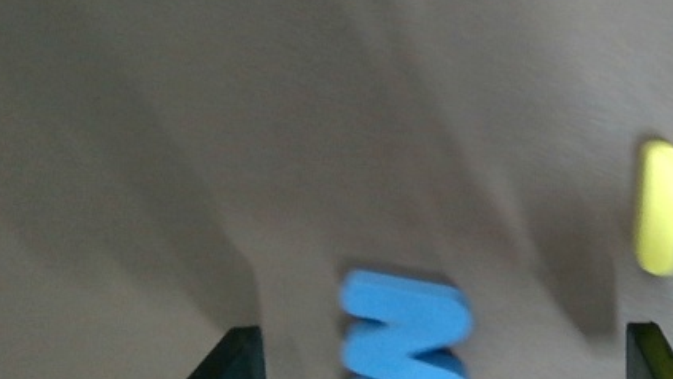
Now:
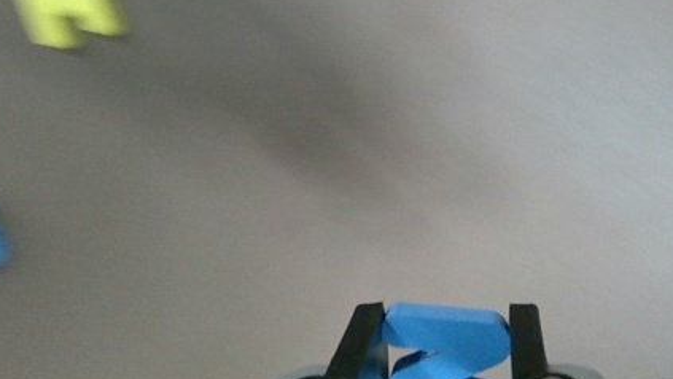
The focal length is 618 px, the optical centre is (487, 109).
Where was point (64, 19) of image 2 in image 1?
out of view
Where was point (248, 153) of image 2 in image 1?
out of view
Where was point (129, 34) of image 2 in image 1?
out of view
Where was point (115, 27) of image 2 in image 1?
out of view
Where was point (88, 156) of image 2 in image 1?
out of view
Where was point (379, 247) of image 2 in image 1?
out of view
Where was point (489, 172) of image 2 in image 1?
out of view
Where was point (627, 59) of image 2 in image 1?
out of view
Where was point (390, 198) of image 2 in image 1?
out of view
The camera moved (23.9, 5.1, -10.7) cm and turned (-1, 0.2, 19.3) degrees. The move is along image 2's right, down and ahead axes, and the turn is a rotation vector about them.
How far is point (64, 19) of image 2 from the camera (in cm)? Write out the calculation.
Match in image 1: out of view, so can't triangulate
Depth by eye ≈ 26.1 cm
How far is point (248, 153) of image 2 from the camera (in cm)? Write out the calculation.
Match in image 1: out of view, so can't triangulate
Depth by eye ≈ 27.5 cm
